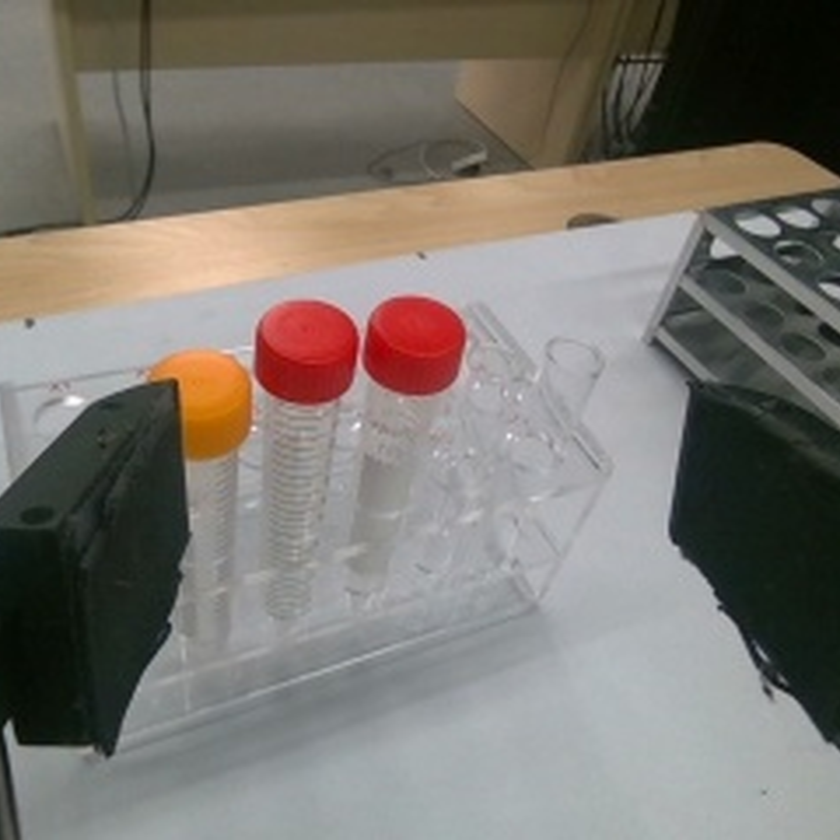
**Question:** Find the true width of the red cap near (306, 334). In mm, please.
**Answer:** 19

**Question:** how far away is the red cap near (306, 334) from the camera in this shot
In mm, please.
**Answer:** 152

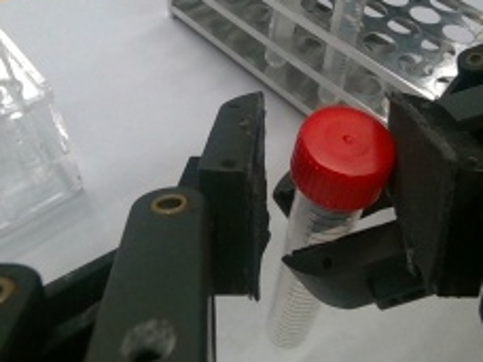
**Question:** how far away is the red cap near (344, 157) from the camera in this shot
In mm, please.
**Answer:** 94

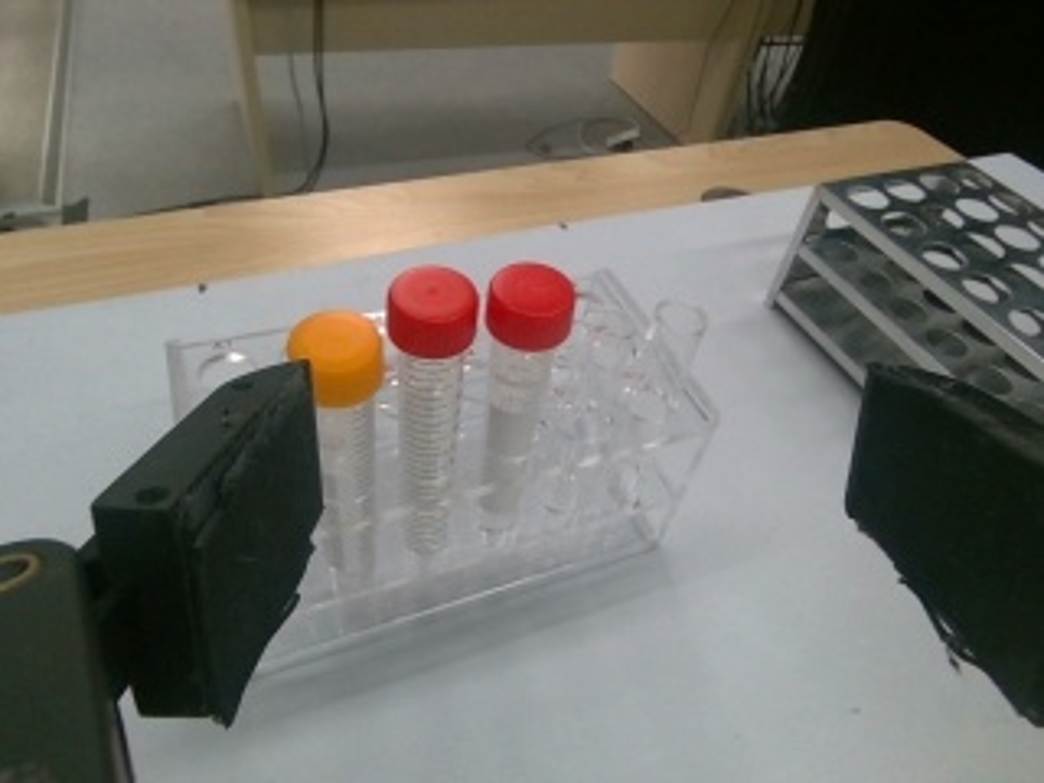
**Question:** how far away is the red cap near (432, 295) from the camera in this shot
In mm, please.
**Answer:** 159

